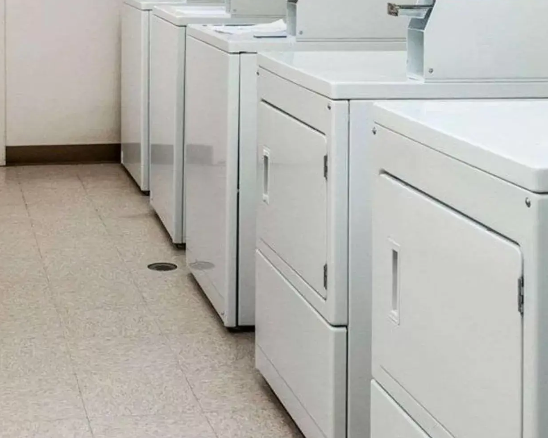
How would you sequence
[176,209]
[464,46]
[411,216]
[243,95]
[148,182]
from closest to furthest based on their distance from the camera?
[411,216] → [464,46] → [243,95] → [176,209] → [148,182]

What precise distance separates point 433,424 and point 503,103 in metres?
0.73

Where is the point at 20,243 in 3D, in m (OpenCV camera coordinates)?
(-1.00, 0.09, 5.46)

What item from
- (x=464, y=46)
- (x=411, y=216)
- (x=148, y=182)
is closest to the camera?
(x=411, y=216)

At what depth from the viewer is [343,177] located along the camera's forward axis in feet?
9.28

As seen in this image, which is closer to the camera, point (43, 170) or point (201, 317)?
point (201, 317)

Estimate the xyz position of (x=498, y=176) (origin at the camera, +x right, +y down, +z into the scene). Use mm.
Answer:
(311, -58, 1846)

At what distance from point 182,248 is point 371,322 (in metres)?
2.60

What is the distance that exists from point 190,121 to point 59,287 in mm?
733

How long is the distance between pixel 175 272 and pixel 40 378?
124 cm

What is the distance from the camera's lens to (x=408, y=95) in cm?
285

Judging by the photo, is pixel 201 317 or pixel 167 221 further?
pixel 167 221

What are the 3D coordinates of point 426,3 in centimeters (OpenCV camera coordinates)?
(34, -47, 291)

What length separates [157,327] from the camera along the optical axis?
4.26m

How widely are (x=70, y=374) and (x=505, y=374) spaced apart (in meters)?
2.16

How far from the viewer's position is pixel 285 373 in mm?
3321

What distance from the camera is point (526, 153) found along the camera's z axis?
184 centimetres

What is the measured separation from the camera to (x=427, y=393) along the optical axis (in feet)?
7.15

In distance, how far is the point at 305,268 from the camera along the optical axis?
3.08m

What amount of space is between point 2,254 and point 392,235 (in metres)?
3.21

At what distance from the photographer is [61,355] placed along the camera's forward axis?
3980 mm

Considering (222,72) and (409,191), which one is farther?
(222,72)

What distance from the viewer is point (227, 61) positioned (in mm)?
4009
